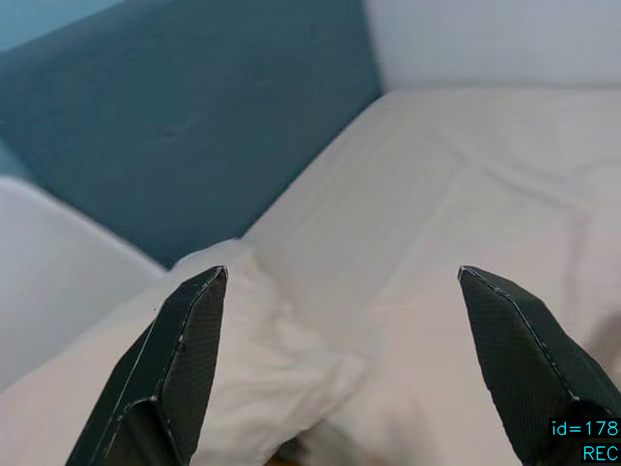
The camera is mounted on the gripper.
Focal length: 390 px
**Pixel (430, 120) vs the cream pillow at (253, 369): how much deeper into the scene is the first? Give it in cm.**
43.4 cm

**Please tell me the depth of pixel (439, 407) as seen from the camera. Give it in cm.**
46.0 cm

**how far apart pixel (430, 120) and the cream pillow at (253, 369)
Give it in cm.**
70.7 cm

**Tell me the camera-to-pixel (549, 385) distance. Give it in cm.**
7.1 cm

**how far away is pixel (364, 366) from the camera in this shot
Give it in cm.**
52.5 cm

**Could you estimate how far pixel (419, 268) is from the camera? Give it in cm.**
63.3 cm

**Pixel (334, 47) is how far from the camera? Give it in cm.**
94.5 cm

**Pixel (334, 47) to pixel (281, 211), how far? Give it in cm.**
42.0 cm

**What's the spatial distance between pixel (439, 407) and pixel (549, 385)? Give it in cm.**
44.4 cm

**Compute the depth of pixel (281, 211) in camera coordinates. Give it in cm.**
88.0 cm

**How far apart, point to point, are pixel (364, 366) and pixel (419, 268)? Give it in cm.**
19.2 cm

